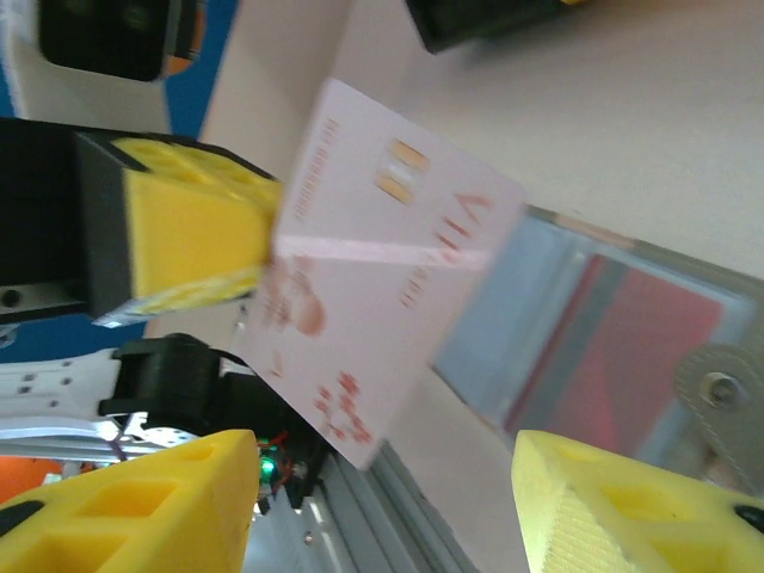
The white card located at x=396, y=221 is at a depth of 10.3 cm.
You point straight at the white card located at x=396, y=221 after moving 0.2 cm right and 3.9 cm up.
